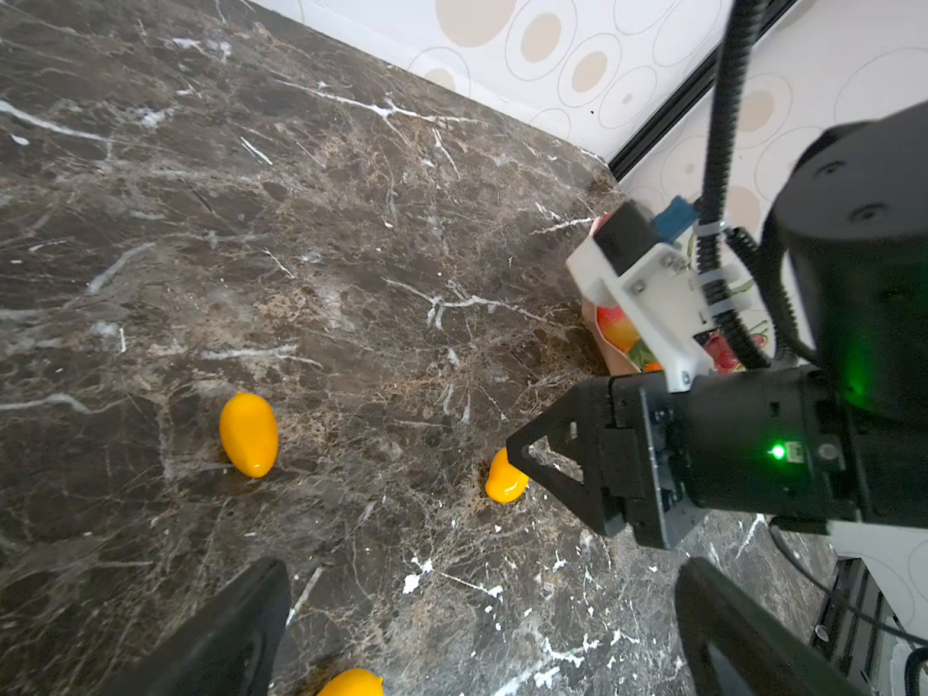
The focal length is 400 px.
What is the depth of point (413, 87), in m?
0.47
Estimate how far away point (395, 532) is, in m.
0.23
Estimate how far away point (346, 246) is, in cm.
30.0
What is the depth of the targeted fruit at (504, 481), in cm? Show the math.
Actual size ≈ 2.7 cm
Endpoints: (491, 464), (517, 498)
Size in pixels = sqrt((517 - 491)^2 + (498 - 464)^2) = 43 px
Depth = focal length * actual size / size in pixels = 400 * 2.7 / 43 = 25.1 cm
